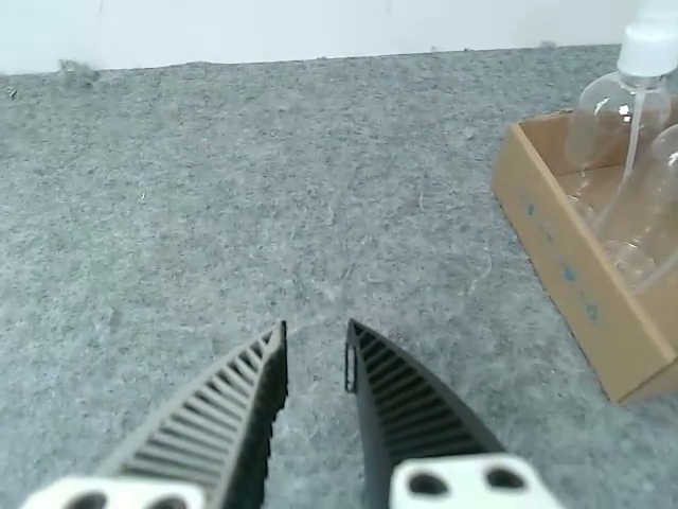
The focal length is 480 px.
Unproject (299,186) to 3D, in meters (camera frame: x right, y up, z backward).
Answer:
(-0.025, 0.047, -0.310)

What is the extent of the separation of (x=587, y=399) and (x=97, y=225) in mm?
296

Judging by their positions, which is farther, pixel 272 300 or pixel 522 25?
pixel 522 25

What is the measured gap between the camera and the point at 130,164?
0.330 meters

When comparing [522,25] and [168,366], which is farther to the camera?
[522,25]

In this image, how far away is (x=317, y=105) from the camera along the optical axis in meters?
0.359

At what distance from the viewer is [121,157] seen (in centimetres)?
33.4

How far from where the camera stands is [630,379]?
0.691ft

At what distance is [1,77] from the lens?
0.400 metres

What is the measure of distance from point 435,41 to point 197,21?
0.198 metres

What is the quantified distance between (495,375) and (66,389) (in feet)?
0.720

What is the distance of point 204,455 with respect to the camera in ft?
0.278

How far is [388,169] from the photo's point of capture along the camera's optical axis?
320 mm

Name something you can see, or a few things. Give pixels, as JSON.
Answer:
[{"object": "box", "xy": [578, 276]}]

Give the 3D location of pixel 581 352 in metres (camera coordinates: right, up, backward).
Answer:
(0.124, -0.048, -0.244)

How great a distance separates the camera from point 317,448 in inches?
8.66

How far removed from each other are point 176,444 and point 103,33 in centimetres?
40.3
